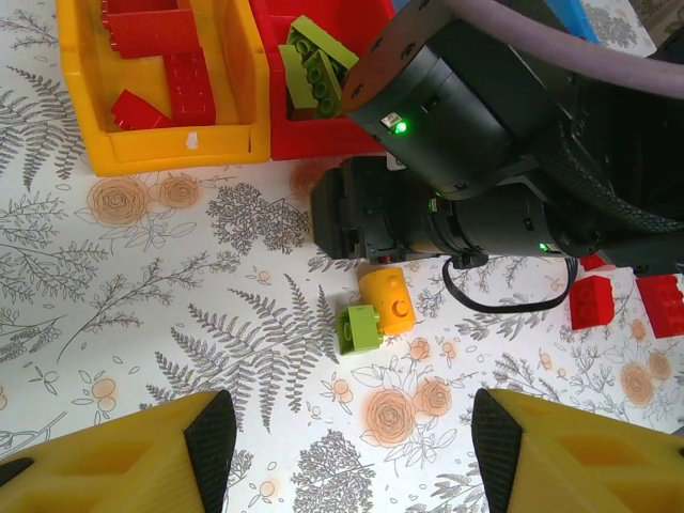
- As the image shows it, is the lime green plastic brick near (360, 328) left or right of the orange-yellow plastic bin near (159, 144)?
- right
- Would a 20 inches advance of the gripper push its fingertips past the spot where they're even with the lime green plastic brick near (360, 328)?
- yes
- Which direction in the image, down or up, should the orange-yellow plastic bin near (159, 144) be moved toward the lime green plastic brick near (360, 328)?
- down
